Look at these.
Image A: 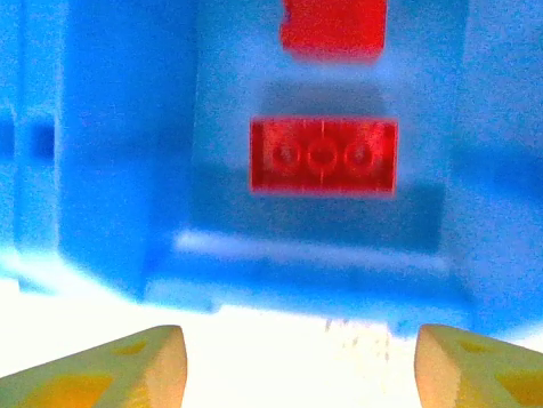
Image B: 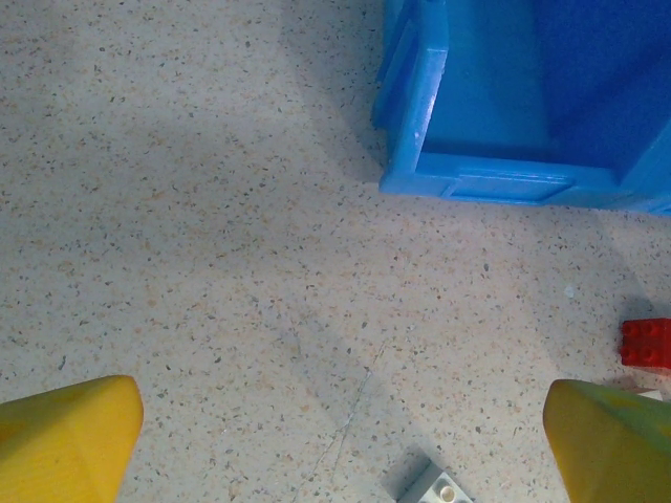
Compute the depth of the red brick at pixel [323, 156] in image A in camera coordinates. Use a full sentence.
The red brick at pixel [323, 156] in image A has a depth from the camera of 19.4 cm.

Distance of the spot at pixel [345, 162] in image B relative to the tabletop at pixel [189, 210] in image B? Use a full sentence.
Measured in 3D, the distance from the tabletop at pixel [189, 210] in image B to the spot at pixel [345, 162] in image B is 10.9 cm.

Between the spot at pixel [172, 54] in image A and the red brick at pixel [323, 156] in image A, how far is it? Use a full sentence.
The distance of the red brick at pixel [323, 156] in image A from the spot at pixel [172, 54] in image A is about 7.6 cm.

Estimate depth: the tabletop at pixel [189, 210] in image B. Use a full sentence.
In camera coordinates, the tabletop at pixel [189, 210] in image B has a depth of 26.0 cm.

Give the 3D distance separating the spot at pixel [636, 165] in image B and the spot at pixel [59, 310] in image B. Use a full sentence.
The vector from the spot at pixel [636, 165] in image B to the spot at pixel [59, 310] in image B has a length of 34.8 cm.

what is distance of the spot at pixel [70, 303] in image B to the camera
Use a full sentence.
The scene depth at the spot at pixel [70, 303] in image B is 23.7 cm.

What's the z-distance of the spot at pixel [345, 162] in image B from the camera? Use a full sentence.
The spot at pixel [345, 162] in image B lies at roughly 28.4 cm from the camera.

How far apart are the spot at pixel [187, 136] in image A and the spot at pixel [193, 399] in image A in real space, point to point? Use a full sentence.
Measured in 3D, the distance from the spot at pixel [187, 136] in image A to the spot at pixel [193, 399] in image A is 14.1 cm.

